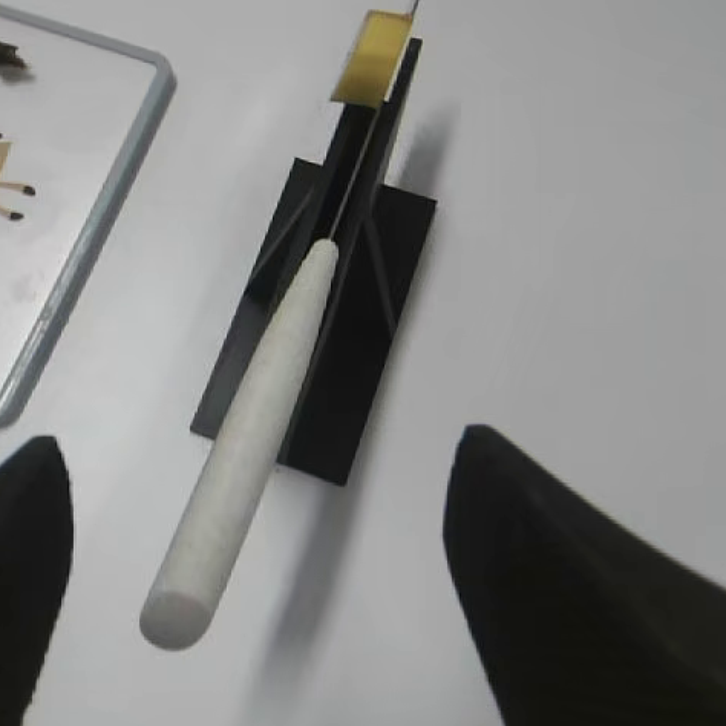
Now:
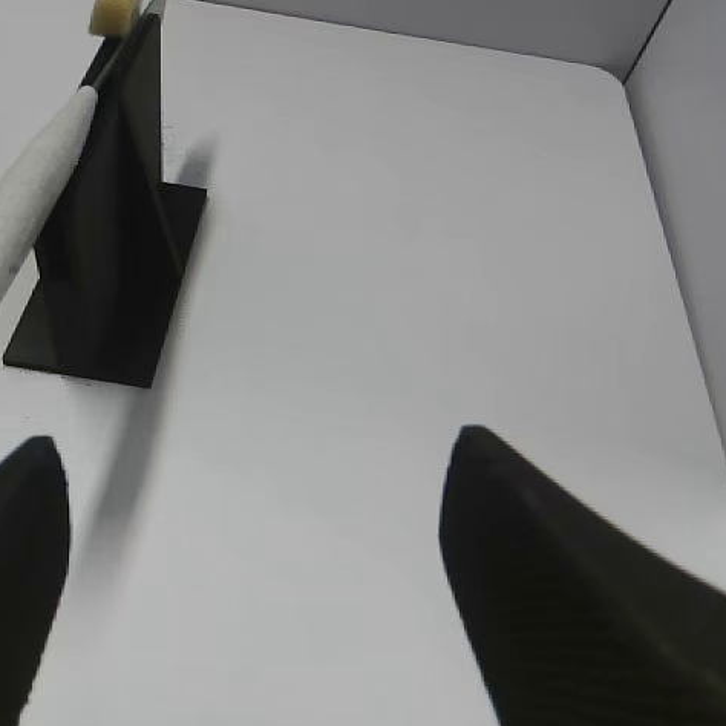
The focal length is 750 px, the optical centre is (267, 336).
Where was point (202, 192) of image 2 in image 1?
[431, 204]
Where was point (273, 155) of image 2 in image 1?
[526, 142]
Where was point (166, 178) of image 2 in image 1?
[388, 177]
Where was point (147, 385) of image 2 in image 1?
[342, 482]
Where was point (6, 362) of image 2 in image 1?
[195, 429]
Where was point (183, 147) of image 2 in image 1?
[412, 122]
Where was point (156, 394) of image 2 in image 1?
[352, 491]
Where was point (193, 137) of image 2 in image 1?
[427, 108]
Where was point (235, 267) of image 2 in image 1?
[457, 321]
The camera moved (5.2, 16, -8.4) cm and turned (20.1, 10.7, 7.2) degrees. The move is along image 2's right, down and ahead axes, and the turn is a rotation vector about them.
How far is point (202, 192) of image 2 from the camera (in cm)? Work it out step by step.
In image 1: (431, 204)
Lens distortion: small
Without the rotation = (431, 204) rotated by (-20.1, -10.7, -7.2) degrees = (286, 460)
Parallax in y = 460 - 192 = 268 px
Pixels from centre = 460 - 336 = 124 px
Depth = (focal length * move down - pixels from centre * move ahead) / parallax = (750 * 16 - 124 * (-8.4)) / 268 = (12000 - (-1041.6)) / 268 = 13041.6 / 268 = 48.7 cm
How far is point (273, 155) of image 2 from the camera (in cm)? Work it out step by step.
In image 1: (526, 142)
Lens distortion: small
Without the rotation = (526, 142) rotated by (-20.1, -10.7, -7.2) degrees = (362, 392)
Parallax in y = 392 - 155 = 237 px
Pixels from centre = 392 - 336 = 56 px
Depth = (focal length * move down - pixels from centre * move ahead) / parallax = (750 * 16 - 56 * (-8.4)) / 237 = (12000 - (-470.4)) / 237 = 12470.4 / 237 = 52.6 cm
